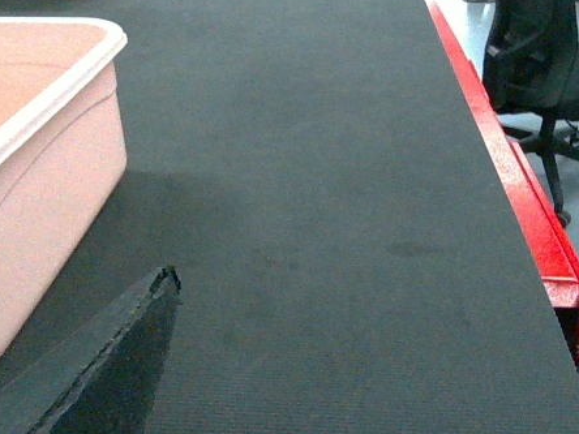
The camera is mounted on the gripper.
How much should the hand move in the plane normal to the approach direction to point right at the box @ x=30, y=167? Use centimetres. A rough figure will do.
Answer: left by 21 centimetres, down by 10 centimetres
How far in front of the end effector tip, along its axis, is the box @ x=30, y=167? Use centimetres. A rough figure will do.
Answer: approx. 22 centimetres
